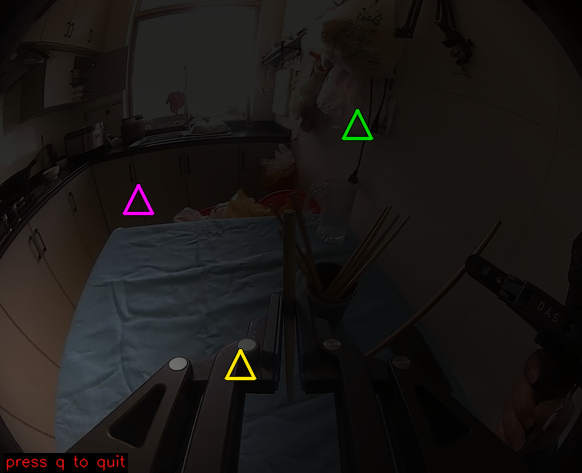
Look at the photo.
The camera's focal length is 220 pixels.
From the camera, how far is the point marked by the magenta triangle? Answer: I'd say 130.7 cm.
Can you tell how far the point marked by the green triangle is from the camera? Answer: The depth is 63.6 cm.
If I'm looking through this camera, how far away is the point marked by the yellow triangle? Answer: I'd estimate 7.0 cm.
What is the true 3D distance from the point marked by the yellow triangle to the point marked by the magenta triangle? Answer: Around 166.6 cm.
